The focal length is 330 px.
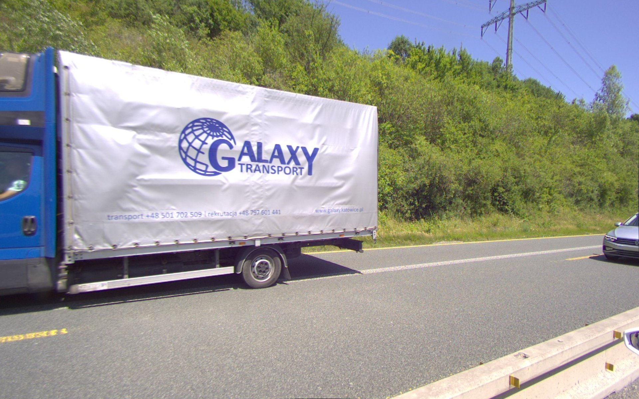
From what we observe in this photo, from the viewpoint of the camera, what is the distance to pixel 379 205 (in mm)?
6615

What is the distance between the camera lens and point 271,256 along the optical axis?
604 centimetres

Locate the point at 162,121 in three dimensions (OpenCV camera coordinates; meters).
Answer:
(-2.20, -1.07, 4.53)

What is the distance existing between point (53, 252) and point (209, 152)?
2.24 metres

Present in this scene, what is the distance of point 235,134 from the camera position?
5.03 meters

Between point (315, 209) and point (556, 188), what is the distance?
92.1 ft

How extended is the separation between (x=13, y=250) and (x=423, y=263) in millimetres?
7390

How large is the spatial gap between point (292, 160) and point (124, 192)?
99.5 inches

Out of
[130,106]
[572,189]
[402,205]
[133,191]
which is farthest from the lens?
[572,189]

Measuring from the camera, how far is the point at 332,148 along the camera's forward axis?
19.7ft

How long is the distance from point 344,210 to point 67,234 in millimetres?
4156

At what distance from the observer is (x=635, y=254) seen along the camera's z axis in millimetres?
10155

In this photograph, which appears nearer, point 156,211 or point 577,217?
point 156,211

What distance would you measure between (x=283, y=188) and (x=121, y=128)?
2.43 m

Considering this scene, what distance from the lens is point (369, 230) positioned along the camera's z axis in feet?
21.4

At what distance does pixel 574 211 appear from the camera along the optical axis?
25.0 m

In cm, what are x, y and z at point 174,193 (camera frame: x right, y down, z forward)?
(-208, -11, 460)

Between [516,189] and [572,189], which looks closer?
[516,189]

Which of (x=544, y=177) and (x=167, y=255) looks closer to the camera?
(x=167, y=255)

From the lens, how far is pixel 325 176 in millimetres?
5950

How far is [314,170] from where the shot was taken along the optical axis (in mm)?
5795

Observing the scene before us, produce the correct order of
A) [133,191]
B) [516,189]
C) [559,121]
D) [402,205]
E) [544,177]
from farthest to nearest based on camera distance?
[559,121]
[544,177]
[516,189]
[402,205]
[133,191]

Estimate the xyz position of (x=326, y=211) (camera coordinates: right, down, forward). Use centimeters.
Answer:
(8, 17, 594)
